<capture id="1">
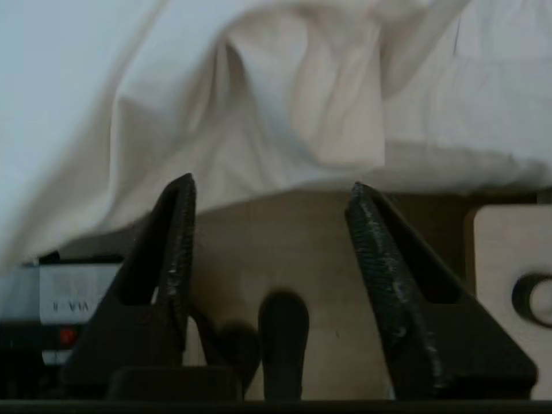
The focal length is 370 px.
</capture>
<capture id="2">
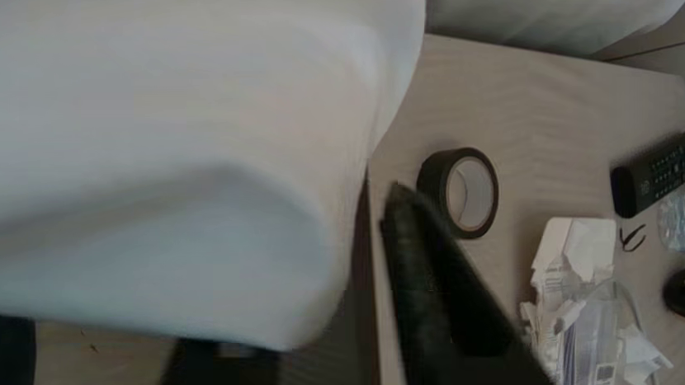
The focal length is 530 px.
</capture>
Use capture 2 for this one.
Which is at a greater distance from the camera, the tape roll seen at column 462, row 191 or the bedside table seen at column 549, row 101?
The bedside table.
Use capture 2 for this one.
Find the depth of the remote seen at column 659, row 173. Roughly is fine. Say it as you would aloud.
Fifty-one centimetres.
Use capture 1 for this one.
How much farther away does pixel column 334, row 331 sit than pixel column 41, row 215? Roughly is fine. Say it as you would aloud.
Sixty-five centimetres.
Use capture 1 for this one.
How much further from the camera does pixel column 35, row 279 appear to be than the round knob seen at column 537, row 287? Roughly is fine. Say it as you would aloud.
Twenty-two centimetres.
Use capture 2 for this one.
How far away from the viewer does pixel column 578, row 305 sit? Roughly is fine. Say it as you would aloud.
Thirty-nine centimetres.
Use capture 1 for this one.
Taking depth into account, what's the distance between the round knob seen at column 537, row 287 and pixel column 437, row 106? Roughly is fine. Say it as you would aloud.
Twenty-one centimetres.
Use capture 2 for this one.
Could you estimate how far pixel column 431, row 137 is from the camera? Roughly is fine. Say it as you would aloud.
Thirty-two centimetres.
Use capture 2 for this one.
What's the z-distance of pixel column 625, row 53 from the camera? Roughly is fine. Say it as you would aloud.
Sixty-five centimetres.
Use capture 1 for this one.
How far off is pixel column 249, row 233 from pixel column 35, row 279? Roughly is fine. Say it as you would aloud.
Forty-five centimetres.
